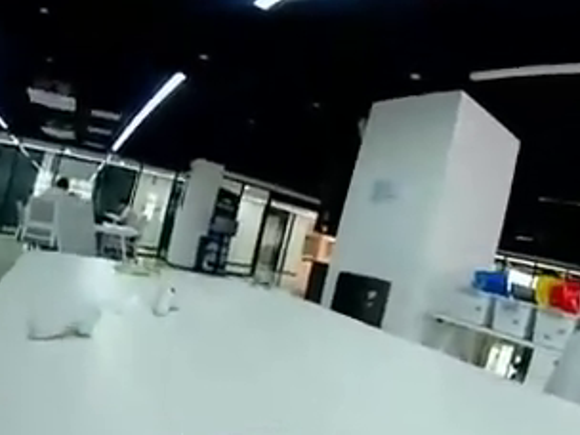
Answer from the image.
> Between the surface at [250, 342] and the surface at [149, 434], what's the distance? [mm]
About 458 mm
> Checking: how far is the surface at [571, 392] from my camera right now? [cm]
About 98.5 cm
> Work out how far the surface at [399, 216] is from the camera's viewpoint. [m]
About 3.074 m
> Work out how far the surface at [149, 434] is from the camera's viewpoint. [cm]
About 34.1 cm
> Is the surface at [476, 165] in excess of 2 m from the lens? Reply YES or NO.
YES
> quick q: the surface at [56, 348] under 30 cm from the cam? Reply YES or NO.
NO
